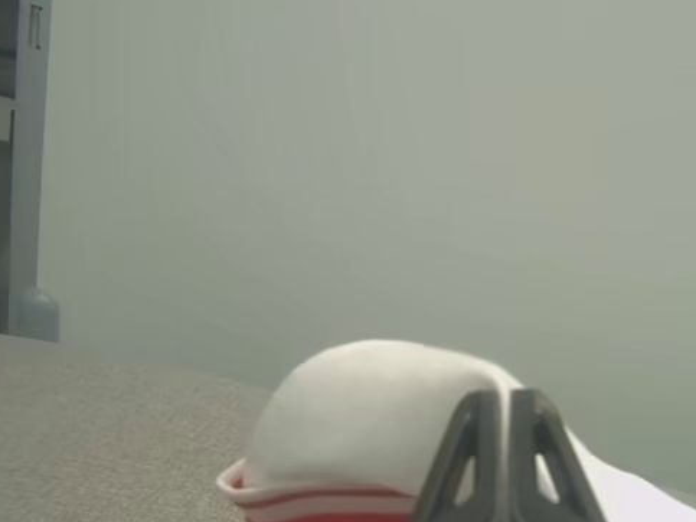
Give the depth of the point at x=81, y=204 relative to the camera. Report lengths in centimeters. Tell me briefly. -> Relative to the camera, the point at x=81, y=204 sits at a depth of 73.2 cm.
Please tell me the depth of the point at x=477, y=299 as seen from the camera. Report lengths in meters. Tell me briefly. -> Looking through the camera, the point at x=477, y=299 is about 0.681 m away.
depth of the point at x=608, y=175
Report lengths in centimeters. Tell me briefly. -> From where the picture was taken, the point at x=608, y=175 is about 61.9 cm away.
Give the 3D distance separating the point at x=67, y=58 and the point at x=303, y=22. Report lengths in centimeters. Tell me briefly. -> Measured in 3D, the distance from the point at x=67, y=58 to the point at x=303, y=22 is 20.8 cm.
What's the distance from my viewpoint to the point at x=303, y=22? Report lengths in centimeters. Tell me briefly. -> The estimated depth of the point at x=303, y=22 from the camera is 63.6 cm.
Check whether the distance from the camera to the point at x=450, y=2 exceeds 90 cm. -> no
